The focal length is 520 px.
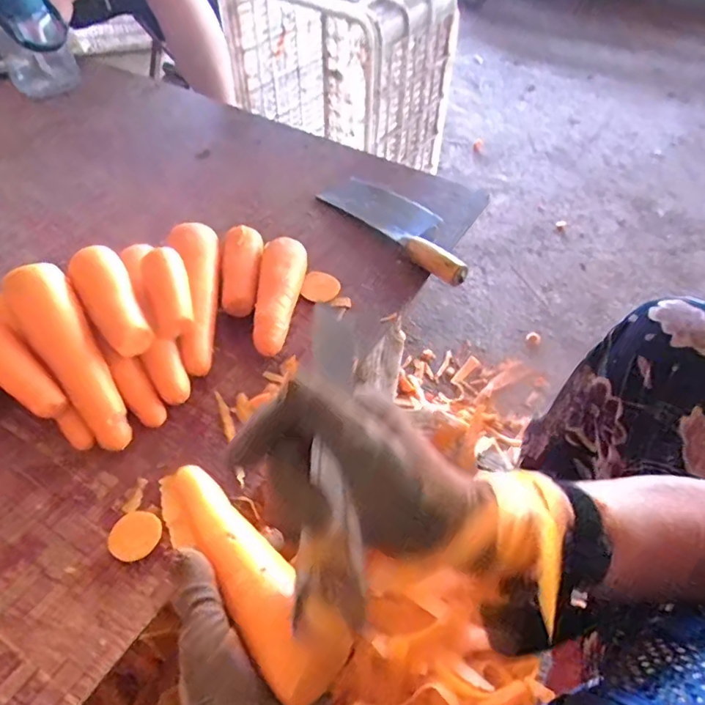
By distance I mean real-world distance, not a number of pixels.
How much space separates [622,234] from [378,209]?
2.688 feet

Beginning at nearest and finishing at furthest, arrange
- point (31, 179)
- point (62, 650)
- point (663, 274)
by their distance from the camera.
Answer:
1. point (62, 650)
2. point (31, 179)
3. point (663, 274)

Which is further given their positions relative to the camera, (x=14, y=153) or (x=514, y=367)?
(x=514, y=367)

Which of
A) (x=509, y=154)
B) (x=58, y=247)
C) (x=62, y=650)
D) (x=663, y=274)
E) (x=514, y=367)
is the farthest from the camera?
(x=509, y=154)

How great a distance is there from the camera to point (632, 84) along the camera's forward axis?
142.3 centimetres

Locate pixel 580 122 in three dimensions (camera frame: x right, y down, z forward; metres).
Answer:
(0.640, -0.646, 1.453)

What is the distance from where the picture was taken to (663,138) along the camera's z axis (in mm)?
1374

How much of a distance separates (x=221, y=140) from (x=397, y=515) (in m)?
0.777

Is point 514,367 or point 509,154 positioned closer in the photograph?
point 514,367

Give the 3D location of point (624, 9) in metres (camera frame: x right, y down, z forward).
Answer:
(0.897, -1.134, 1.707)

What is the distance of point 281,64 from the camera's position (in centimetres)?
110.0

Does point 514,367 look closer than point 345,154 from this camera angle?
No

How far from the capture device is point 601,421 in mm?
502

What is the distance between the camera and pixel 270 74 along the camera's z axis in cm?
109.0

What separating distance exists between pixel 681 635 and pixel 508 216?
44.78 inches

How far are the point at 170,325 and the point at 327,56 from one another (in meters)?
0.926

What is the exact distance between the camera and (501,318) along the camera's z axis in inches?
43.09

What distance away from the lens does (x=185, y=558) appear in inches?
12.59

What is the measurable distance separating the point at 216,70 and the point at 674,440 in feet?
4.016

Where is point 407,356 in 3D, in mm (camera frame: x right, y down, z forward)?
(107, 8, 1014)

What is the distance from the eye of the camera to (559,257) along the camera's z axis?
3.877ft

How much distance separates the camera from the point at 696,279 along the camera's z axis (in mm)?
1121

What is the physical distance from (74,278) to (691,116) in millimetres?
1632
